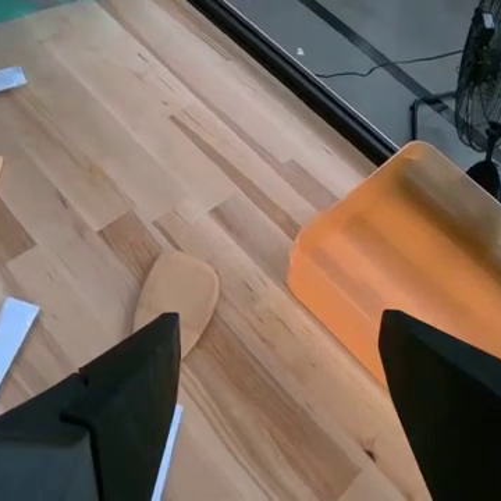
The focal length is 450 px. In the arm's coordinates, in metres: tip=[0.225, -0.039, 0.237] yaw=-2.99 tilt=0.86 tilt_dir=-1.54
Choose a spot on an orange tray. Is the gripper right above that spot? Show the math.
Orange tray: pixel (459, 291)
Going straight down, the gripper lands at: (214, 437)
Offset right in the image ≈ 0.230 m
Offset up in the image ≈ 0.133 m
Image right, in the arm's axes = (cos(yaw), sin(yaw)) = (cos(-2.99), sin(-2.99)) = (-0.989, -0.151)
Image up, in the arm's axes = (-sin(yaw), cos(yaw)) = (0.151, -0.989)
Move = offset right · image right + offset up · image up = 0.230 · (-0.989, -0.151) + 0.133 · (0.151, -0.989) = (-0.207, -0.166) m
New position = tip + move = (0.225, -0.039) + (-0.207, -0.166) = (0.018, -0.205) m
Length of the move = √((-0.207)² + (-0.166)²) = 0.265 m
Lined up (within 0.02 m)? 0.265 ≥ 0.02, so no
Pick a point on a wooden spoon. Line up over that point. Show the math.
Wooden spoon: pixel (174, 295)
Going straight down, the gripper lands at: (214, 437)
Offset right in the image ≈ -0.038 m
Offset up in the image ≈ 0.110 m
Image right, in the arm's axes = (cos(yaw), sin(yaw)) = (cos(-2.99), sin(-2.99)) = (-0.989, -0.151)
Image up, in the arm's axes = (-sin(yaw), cos(yaw)) = (0.151, -0.989)
Move = offset right · image right + offset up · image up = -0.038 · (-0.989, -0.151) + 0.110 · (0.151, -0.989) = (0.054, -0.103) m
New position = tip + move = (0.225, -0.039) + (0.054, -0.103) = (0.279, -0.142) m
Length of the move = √(0.054² + (-0.103)²) = 0.116 m
Lined up to begin with (within 0.02 m)? 0.116 ≥ 0.02, so no
